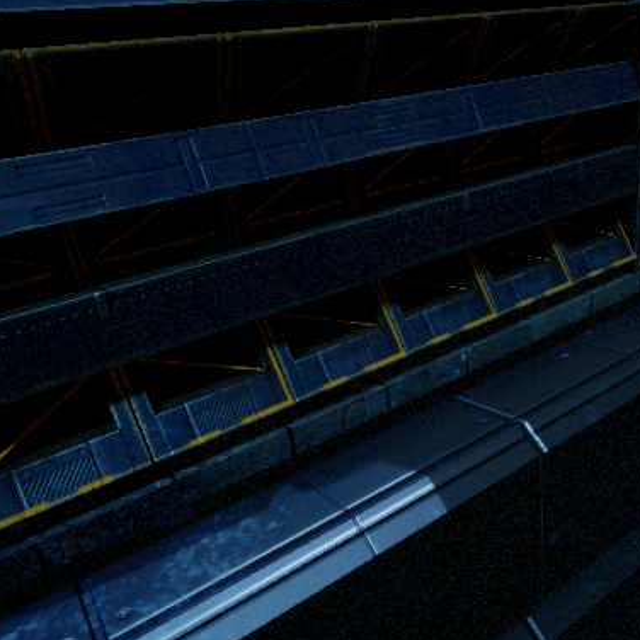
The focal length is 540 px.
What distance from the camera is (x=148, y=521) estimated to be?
158 centimetres

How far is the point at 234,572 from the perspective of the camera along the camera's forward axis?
4.67ft

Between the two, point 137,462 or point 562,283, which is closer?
point 137,462

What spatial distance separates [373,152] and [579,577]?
80.6 inches

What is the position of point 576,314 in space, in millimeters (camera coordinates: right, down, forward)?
(1180, -9, 2600)

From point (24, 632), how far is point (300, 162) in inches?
60.0

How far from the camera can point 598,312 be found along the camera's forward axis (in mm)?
2699

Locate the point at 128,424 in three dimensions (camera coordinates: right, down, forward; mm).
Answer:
(-571, 317, 1566)

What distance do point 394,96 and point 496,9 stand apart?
497 mm

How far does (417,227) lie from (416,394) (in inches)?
24.7

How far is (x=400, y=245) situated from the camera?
197 cm

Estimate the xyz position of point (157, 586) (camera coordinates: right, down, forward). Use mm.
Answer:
(-451, 739, 1413)

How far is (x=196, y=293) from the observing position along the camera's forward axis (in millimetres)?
1579

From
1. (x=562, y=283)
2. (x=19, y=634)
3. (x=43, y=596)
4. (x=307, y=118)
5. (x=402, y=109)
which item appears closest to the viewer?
(x=19, y=634)

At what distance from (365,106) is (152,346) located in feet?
3.42

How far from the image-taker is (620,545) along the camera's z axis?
8.37ft

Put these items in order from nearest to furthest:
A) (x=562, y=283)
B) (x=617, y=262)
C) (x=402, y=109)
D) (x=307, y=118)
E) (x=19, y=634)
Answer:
(x=19, y=634)
(x=307, y=118)
(x=402, y=109)
(x=562, y=283)
(x=617, y=262)

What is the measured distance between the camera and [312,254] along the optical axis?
5.83 feet

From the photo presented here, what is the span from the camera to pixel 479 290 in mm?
2301

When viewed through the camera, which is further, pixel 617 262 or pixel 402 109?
pixel 617 262

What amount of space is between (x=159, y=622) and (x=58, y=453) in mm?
537

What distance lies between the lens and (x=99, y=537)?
1.50 m
